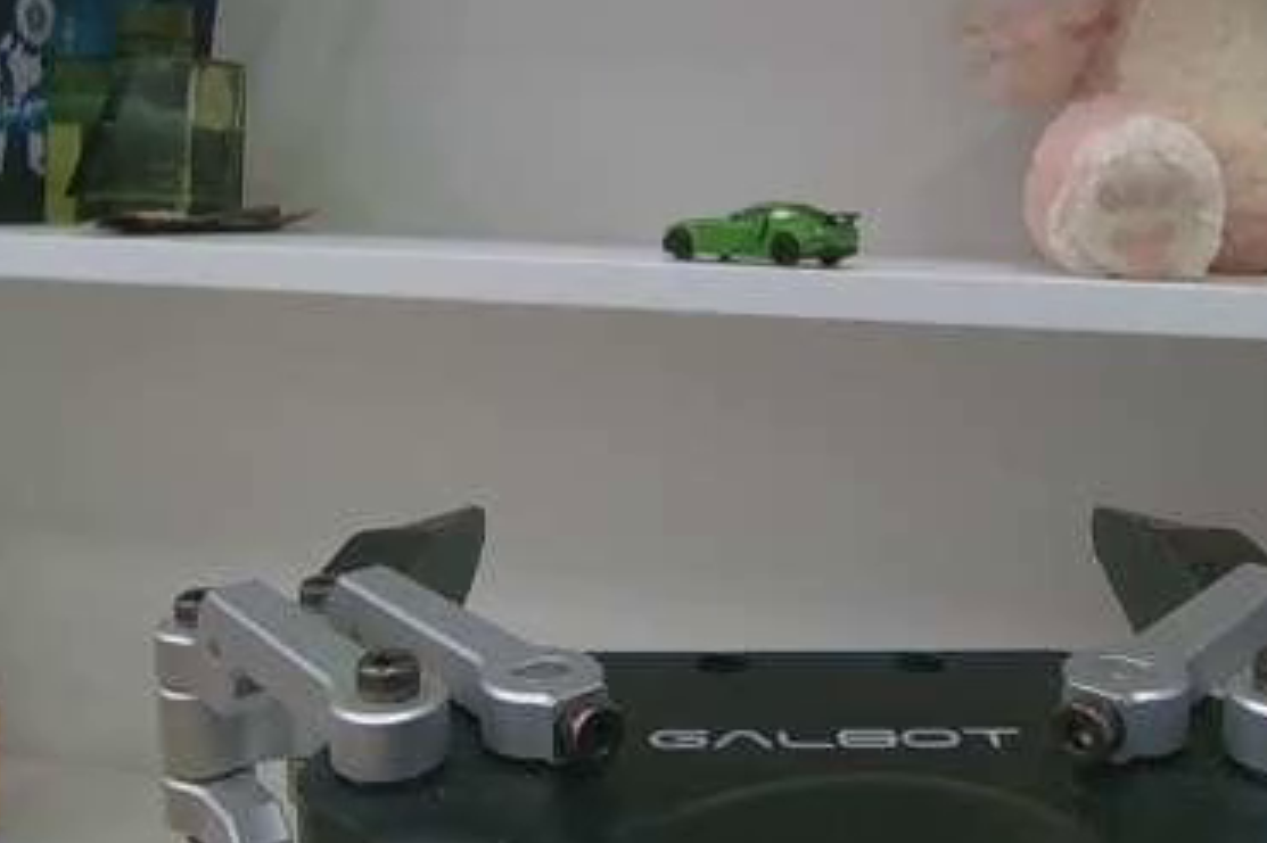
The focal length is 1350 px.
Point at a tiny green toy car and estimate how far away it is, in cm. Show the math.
Location: (780, 233)
Opposite edges: (667, 233), (858, 233)
Size in the image = 858 − 667 = 191 px
True size ≈ 7.7 cm
Depth = focal length × true size ÷ size in the image = 1350 × 7.7 ÷ 191 = 54.4 cm
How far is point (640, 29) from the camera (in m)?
0.76
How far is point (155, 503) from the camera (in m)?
0.83
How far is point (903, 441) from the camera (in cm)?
73.5
